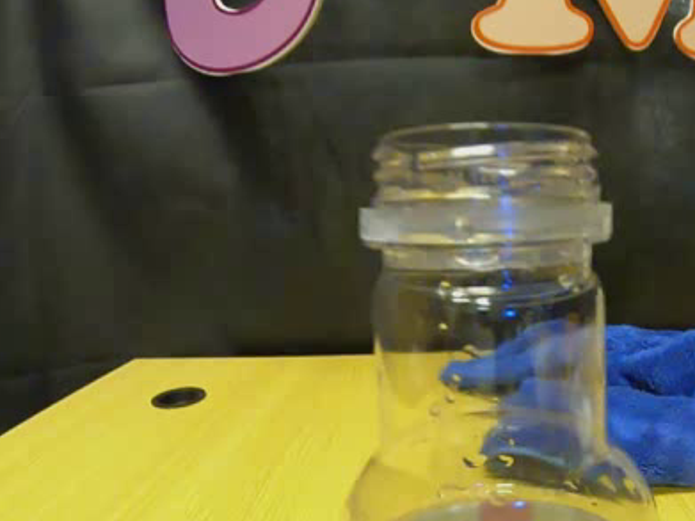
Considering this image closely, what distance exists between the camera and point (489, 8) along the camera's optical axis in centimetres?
49.6

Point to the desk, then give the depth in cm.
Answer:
(112, 488), 33.8 cm

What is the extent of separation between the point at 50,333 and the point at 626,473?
679 millimetres

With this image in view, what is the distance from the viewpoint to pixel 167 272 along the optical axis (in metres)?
0.606

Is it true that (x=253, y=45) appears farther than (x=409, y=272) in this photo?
Yes

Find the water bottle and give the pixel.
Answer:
(503,504)

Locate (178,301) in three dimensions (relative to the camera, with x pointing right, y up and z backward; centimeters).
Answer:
(-18.9, -4.5, -61.3)

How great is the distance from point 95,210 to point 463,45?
43.0 centimetres

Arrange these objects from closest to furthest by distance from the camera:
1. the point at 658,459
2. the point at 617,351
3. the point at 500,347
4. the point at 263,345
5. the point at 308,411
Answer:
1. the point at 500,347
2. the point at 658,459
3. the point at 617,351
4. the point at 308,411
5. the point at 263,345

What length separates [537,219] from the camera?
0.265 ft

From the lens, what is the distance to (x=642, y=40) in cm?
47.3

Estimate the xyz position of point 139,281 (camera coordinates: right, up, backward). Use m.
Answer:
(-0.236, -0.020, -0.612)

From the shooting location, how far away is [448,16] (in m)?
0.507

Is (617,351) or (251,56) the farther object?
(251,56)

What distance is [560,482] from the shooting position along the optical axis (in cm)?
8.1

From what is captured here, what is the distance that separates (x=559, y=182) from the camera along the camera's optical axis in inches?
3.23

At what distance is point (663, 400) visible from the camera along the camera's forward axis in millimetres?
267

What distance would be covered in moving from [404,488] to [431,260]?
1.75 inches

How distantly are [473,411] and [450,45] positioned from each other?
0.506 metres
